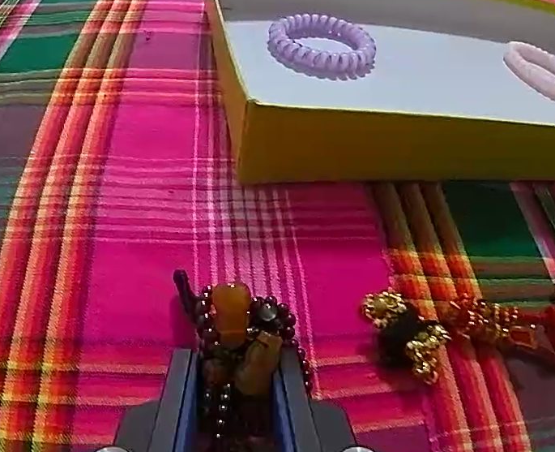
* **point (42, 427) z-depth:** 11 centimeters.
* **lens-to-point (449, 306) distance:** 14 centimeters.
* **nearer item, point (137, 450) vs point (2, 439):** Point (137, 450).
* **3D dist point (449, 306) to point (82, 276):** 11 centimeters.
